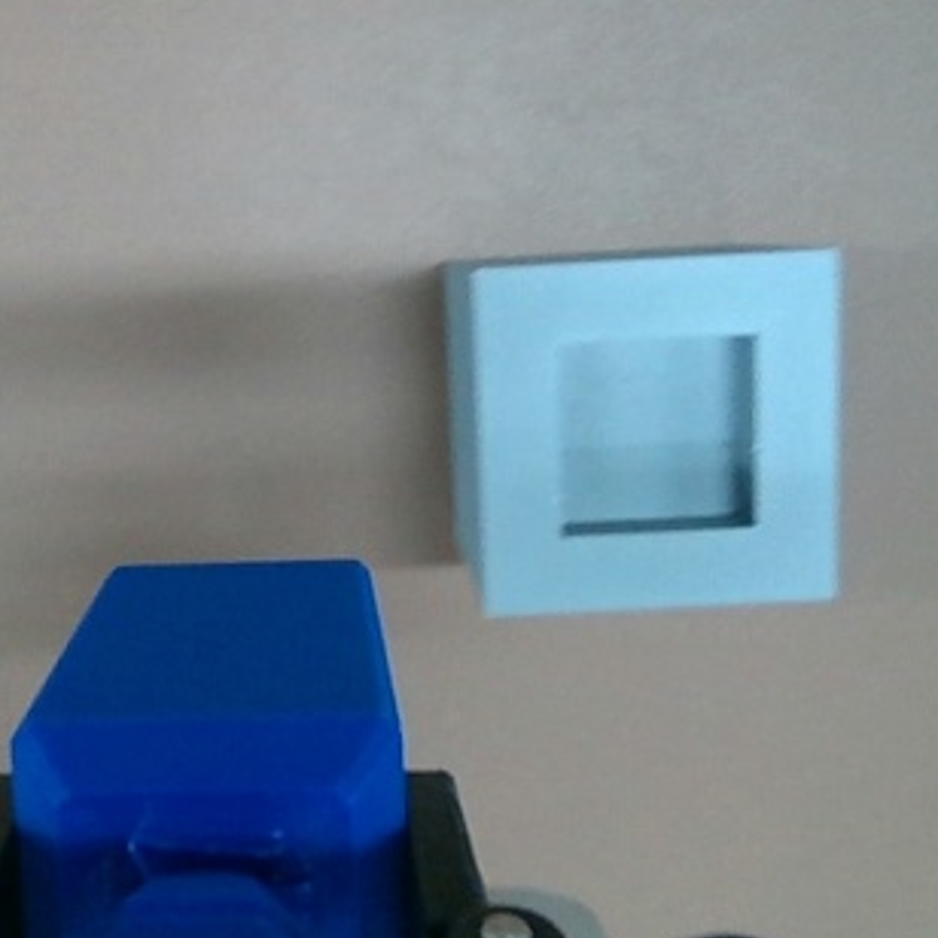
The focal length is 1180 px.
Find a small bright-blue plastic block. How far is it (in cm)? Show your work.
Position in the image: (211, 744)
Endpoints: (21, 835), (402, 821)
Apparent span = sqrt((402 - 21)**2 + (835 - 821)**2) = 381 px
Actual span ~ 4.4 cm
Depth = focal length * actual span / apparent span = 1180 * 4.4 / 381 = 13.6 cm
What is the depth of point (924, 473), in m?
0.373
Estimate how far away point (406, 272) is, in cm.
36.8
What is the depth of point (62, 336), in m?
0.374
